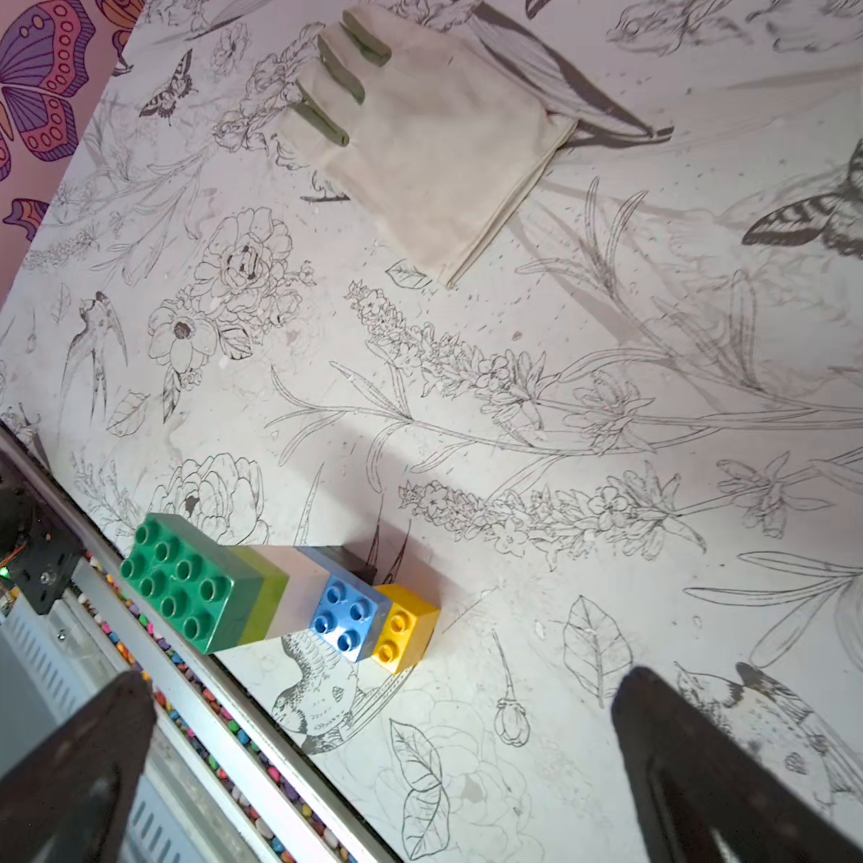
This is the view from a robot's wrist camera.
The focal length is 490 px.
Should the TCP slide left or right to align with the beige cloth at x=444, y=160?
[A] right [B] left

[A]

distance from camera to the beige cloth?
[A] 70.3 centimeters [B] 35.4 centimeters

[B]

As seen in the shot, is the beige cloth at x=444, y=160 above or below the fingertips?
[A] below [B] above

[B]

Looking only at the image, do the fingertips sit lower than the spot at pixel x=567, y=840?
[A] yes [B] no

[B]

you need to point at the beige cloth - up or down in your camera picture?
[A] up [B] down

[A]

